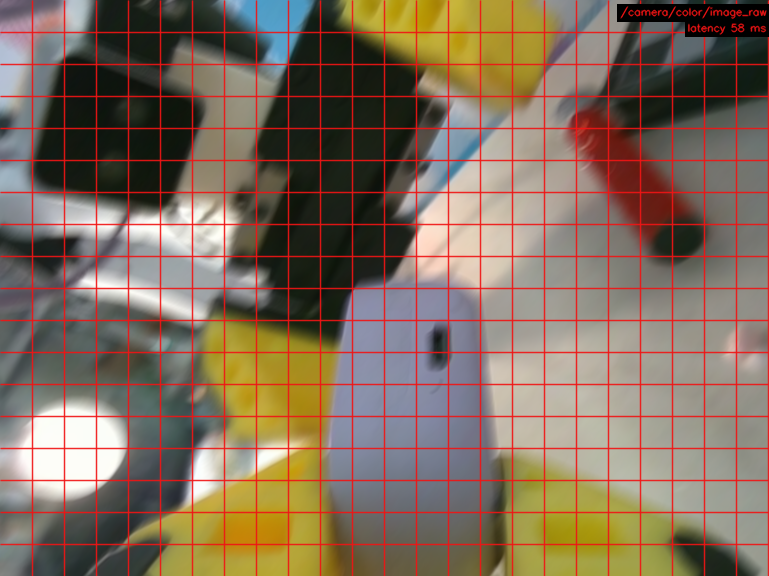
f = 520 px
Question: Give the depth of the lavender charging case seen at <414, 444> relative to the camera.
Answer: Approximately 73 mm.

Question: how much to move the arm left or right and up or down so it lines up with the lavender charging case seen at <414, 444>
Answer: Move the gripper 1 mm to the left and 20 mm up.

